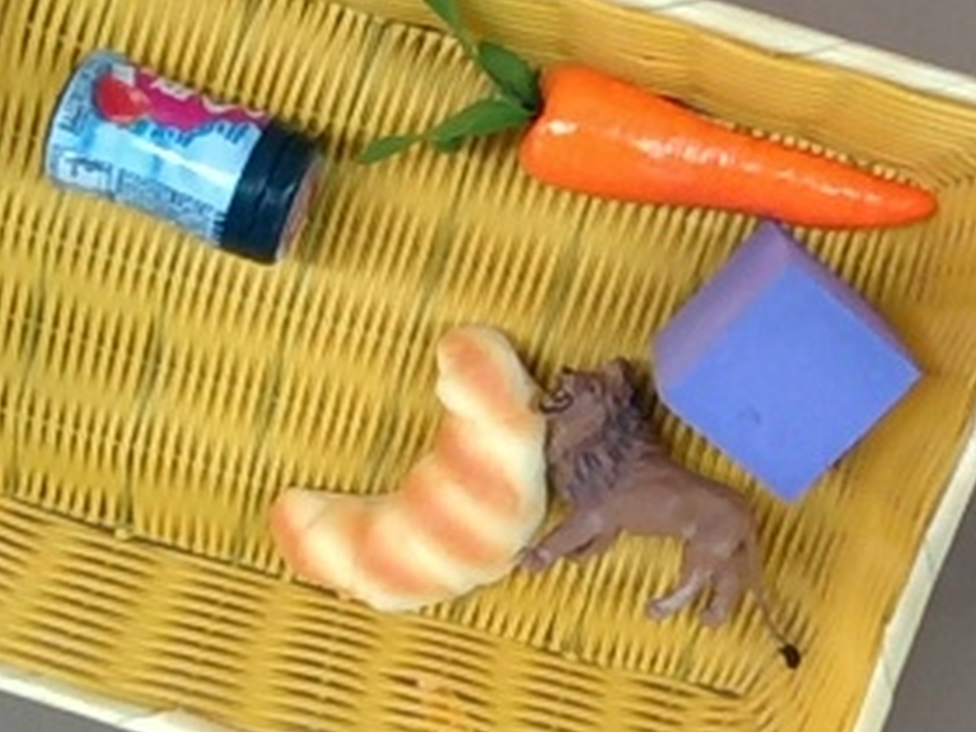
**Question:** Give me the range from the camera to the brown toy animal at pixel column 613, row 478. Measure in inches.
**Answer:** 18.9 in.

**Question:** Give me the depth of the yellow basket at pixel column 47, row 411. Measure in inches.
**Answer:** 19.9 in.

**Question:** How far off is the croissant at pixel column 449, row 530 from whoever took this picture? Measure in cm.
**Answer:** 47.8 cm.

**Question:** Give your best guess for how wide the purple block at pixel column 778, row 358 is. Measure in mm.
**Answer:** 73 mm.

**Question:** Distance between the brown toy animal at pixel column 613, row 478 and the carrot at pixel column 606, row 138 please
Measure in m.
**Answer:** 0.121 m.

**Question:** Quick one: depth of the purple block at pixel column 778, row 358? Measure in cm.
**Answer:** 43.5 cm.

